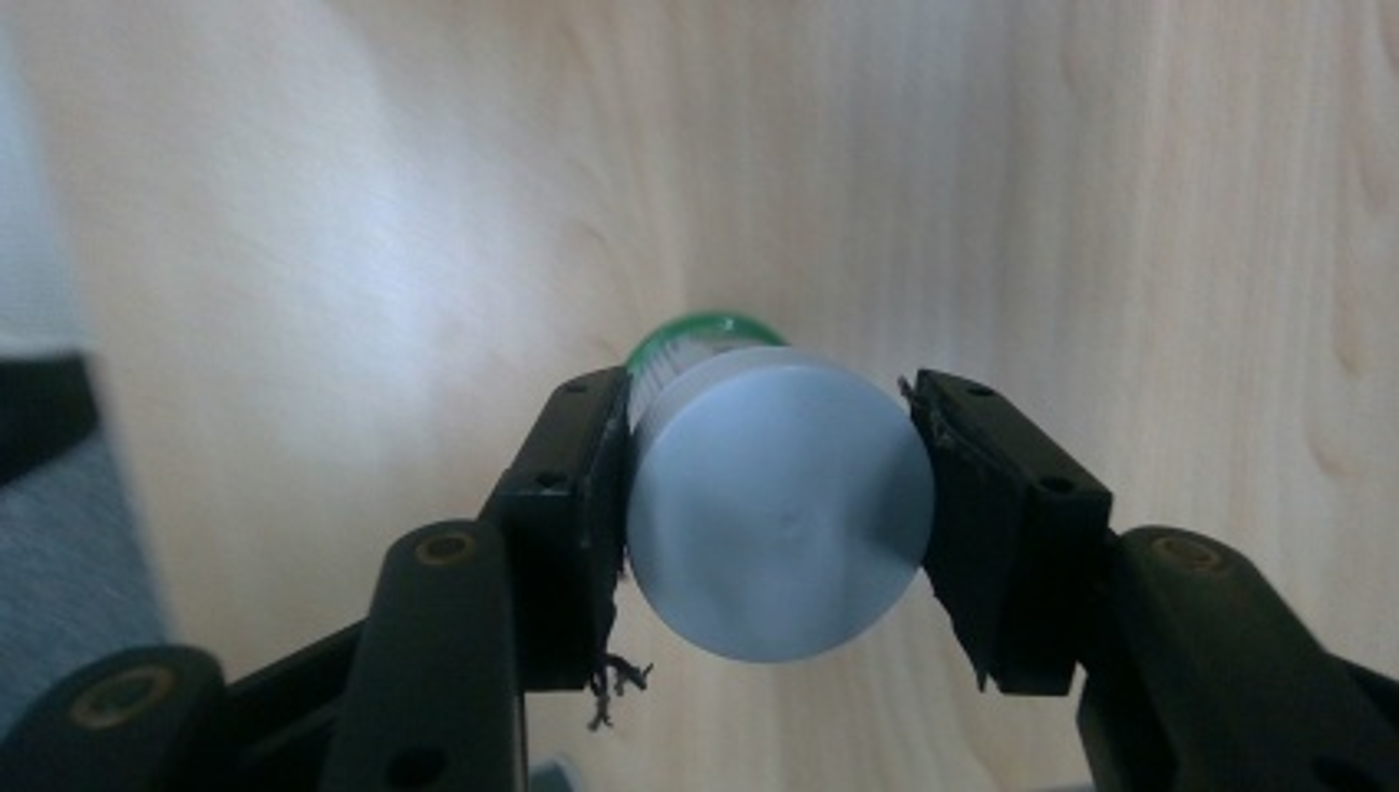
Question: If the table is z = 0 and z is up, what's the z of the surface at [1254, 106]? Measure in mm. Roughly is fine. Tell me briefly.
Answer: It's 0mm up.

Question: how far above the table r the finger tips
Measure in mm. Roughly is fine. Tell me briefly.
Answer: The tips are 86mm up.

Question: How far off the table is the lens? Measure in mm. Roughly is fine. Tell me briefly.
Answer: The camera is at 192mm.

